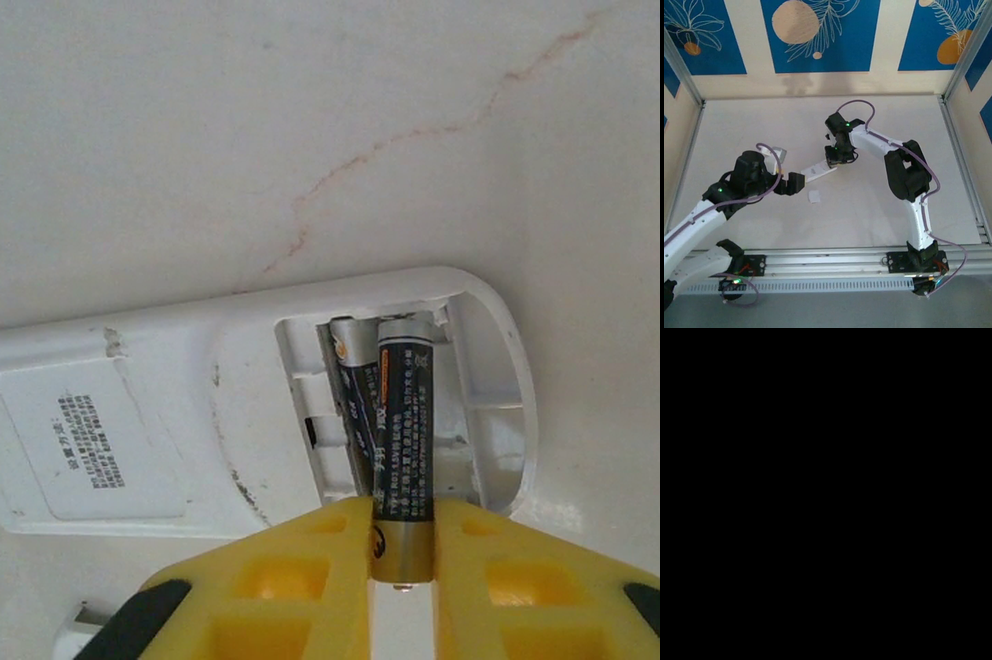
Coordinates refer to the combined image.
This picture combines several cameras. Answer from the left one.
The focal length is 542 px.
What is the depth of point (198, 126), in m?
0.111
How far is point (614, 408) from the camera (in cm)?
10.6
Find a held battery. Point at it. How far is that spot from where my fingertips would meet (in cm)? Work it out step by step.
Where the fingertips would meet: at (405, 523), depth ≈ 9.4 cm
Held battery: at (403, 440), depth ≈ 8.9 cm
Forward = object depth − fingertip depth = 8.9 − 9.4 = -0.5 cm
Right of the fingertips ≈ 0.0 cm
Down from the fingertips ≈ -1.5 cm
Total distance = √(forward² + right² + down²) = √((-0.5)² + 0.0² + (-1.5)²) = 1.6 cm
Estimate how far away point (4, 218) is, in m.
0.131
